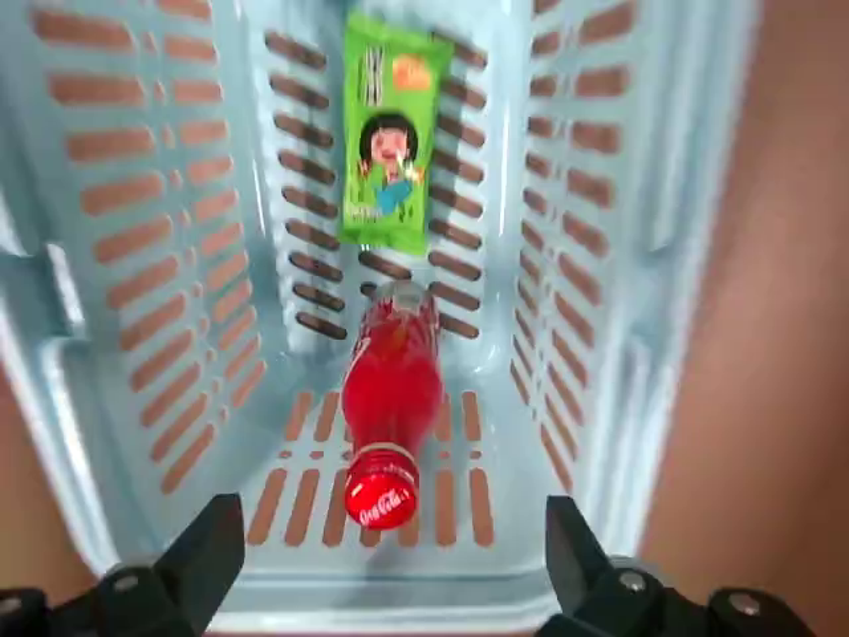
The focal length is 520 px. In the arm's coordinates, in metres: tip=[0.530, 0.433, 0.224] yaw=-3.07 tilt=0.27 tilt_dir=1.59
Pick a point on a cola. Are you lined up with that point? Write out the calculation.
Cola: at (388, 400)
Spot straight below the gripper: (414, 331)
Gap right in the picture ≈ -0.010 m
Gap up in the picture ≈ -0.012 m
Picture right, in the arm's axes = (cos(yaw), sin(yaw)) = (cos(-3.07), sin(-3.07)) = (-0.997, -0.072)
Picture up, in the arm's axes = (-sin(yaw), cos(yaw)) = (0.072, -0.997)
Move = gap right × picture right + gap up × picture up = -0.010 × (-0.997, -0.072) + (-0.012) × (0.072, -0.997) = (0.009, 0.013) m
Goal = tip + move = (0.530, 0.433) + (0.009, 0.013) = (0.539, 0.446) m
Length of the move = √(0.009² + 0.013²) = 0.016 m
Lined up (within 0.02 m)? 0.016 < 0.02, so yes
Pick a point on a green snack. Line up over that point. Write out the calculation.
Green snack: at (388, 133)
Spot straight below the gripper: (414, 331)
Gap right in the picture ≈ -0.014 m
Gap up in the picture ≈ 0.098 m
Picture right, in the arm's axes = (cos(yaw), sin(yaw)) = (cos(-3.07), sin(-3.07)) = (-0.997, -0.072)
Picture up, in the arm's axes = (-sin(yaw), cos(yaw)) = (0.072, -0.997)
Move = gap right × picture right + gap up × picture up = -0.014 × (-0.997, -0.072) + 0.098 × (0.072, -0.997) = (0.021, -0.097) m
Goal = tip + move = (0.530, 0.433) + (0.021, -0.097) = (0.551, 0.336) m
Length of the move = √(0.021² + (-0.097)²) = 0.099 m
Lined up already (within 0.02 m)? 0.099 ≥ 0.02, so no
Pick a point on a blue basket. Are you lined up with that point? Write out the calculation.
Blue basket: at (121, 264)
Spot straight below the gripper: (414, 331)
Gap right in the picture ≈ -0.117 m
Gap up in the picture ≈ 0.052 m
Picture right, in the arm's axes = (cos(yaw), sin(yaw)) = (cos(-3.07), sin(-3.07)) = (-0.997, -0.072)
Picture up, in the arm's axes = (-sin(yaw), cos(yaw)) = (0.072, -0.997)
Move = gap right × picture right + gap up × picture up = -0.117 × (-0.997, -0.072) + 0.052 × (0.072, -0.997) = (0.120, -0.043) m
Goal = tip + move = (0.530, 0.433) + (0.120, -0.043) = (0.650, 0.390) m
Length of the move = √(0.120² + (-0.043)²) = 0.127 m
Lined up (within 0.02 m)? 0.127 ≥ 0.02, so no
